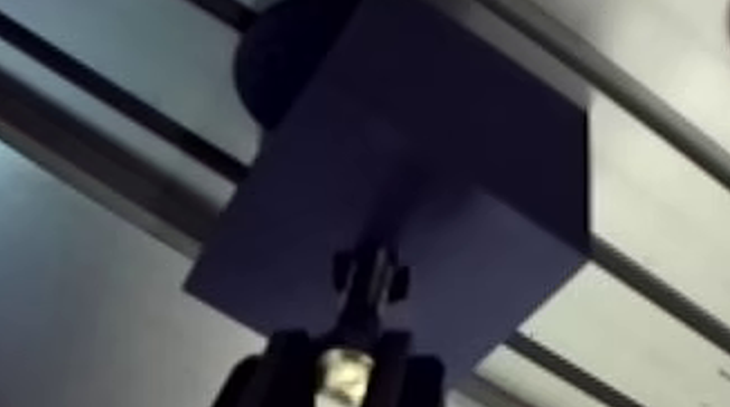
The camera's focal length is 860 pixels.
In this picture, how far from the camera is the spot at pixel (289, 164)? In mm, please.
191 millimetres.
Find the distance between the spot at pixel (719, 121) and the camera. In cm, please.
23.6 centimetres.
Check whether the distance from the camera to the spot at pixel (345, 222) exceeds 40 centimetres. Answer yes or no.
No.
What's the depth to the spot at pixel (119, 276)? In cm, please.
30.4 centimetres.
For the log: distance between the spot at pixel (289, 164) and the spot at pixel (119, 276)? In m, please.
0.139 metres.
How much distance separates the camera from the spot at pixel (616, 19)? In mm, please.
227 millimetres.
